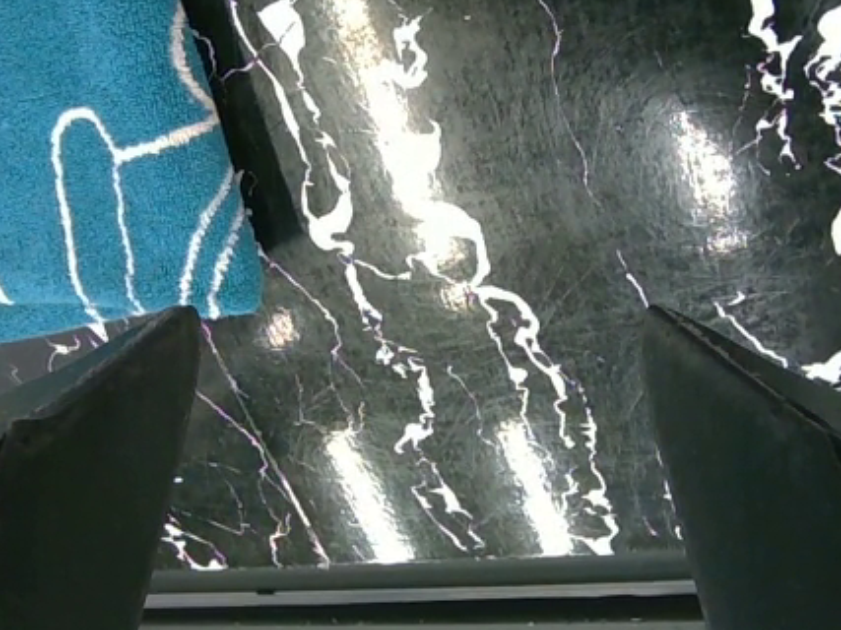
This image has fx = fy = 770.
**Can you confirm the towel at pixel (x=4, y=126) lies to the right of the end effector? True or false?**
False

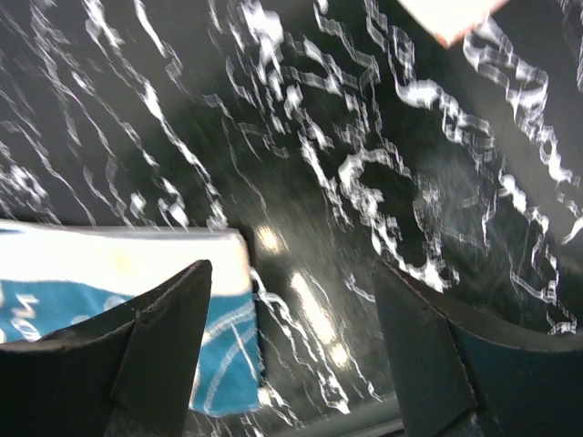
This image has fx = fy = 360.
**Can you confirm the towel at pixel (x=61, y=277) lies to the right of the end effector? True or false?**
False

